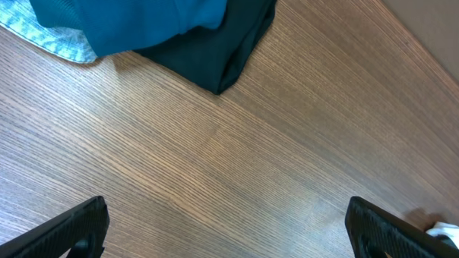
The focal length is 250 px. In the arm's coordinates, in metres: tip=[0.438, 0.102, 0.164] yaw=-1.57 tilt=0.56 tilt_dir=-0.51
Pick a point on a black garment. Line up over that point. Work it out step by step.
Black garment: pixel (222, 46)
Spot straight below the gripper: (179, 157)
Offset right in the image ≈ 0.033 m
Offset up in the image ≈ 0.109 m
Image right, in the arm's axes = (cos(yaw), sin(yaw)) = (cos(-1.57), sin(-1.57)) = (0.001, -1.000)
Image up, in the arm's axes = (-sin(yaw), cos(yaw)) = (1.000, 0.001)
Move = offset right · image right + offset up · image up = 0.033 · (0.001, -1.000) + 0.109 · (1.000, 0.001) = (0.109, -0.033) m
Goal = tip + move = (0.438, 0.102) + (0.109, -0.033) = (0.547, 0.069) m
Length of the move = √(0.109² + (-0.033)²) = 0.114 m
Lined up already (within 0.02 m)? 0.114 ≥ 0.02, so no
